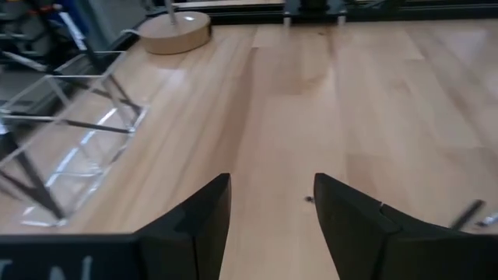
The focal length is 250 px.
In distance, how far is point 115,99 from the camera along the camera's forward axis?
11.32 inches

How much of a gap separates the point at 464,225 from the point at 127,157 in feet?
1.033

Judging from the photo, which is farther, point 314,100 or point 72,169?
point 314,100

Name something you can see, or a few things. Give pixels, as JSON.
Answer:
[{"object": "clear holder", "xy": [69, 153]}]

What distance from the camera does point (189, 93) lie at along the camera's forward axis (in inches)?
14.16

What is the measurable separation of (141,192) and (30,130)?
20.5 centimetres

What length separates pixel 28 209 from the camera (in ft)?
0.764

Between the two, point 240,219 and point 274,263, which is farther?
point 240,219

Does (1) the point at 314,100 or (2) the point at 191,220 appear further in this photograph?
(1) the point at 314,100

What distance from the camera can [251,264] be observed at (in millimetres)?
184

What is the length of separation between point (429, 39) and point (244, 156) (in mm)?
400

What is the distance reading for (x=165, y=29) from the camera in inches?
18.32

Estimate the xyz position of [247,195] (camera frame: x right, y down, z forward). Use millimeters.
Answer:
(-3, 48, 228)

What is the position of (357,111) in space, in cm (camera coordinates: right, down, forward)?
(12.8, -3.7, 30.2)

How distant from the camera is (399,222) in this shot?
64 mm

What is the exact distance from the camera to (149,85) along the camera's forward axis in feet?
1.263

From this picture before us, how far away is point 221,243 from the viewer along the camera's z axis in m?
0.086

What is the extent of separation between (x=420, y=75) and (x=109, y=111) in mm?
431
